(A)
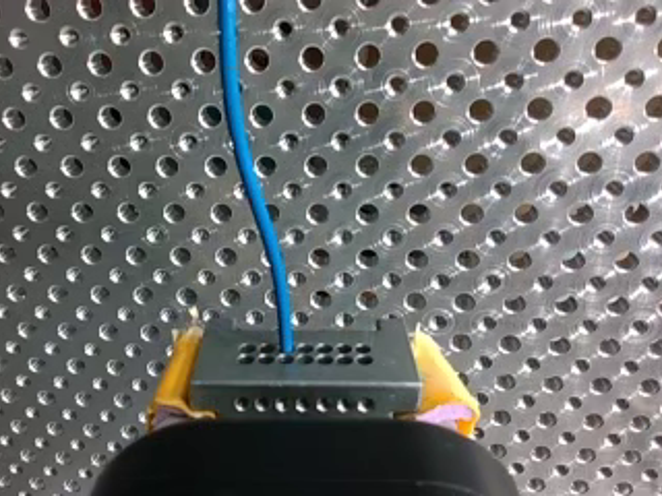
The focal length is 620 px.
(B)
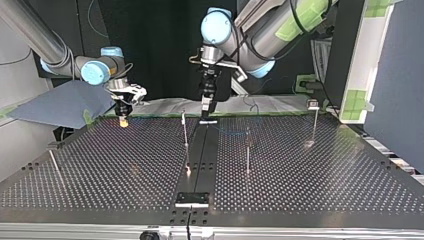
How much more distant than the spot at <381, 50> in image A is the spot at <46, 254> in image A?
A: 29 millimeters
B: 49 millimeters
B
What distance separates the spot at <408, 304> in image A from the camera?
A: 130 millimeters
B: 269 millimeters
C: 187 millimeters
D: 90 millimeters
B
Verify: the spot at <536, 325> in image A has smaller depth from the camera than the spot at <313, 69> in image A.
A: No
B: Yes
A
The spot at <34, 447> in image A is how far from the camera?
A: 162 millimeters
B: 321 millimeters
B
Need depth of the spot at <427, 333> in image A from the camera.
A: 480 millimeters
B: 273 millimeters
B
